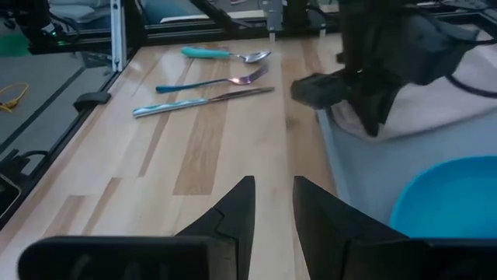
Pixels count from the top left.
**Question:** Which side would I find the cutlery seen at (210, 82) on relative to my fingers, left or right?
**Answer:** left

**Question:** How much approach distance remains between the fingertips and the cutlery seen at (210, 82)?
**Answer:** 0.360 m

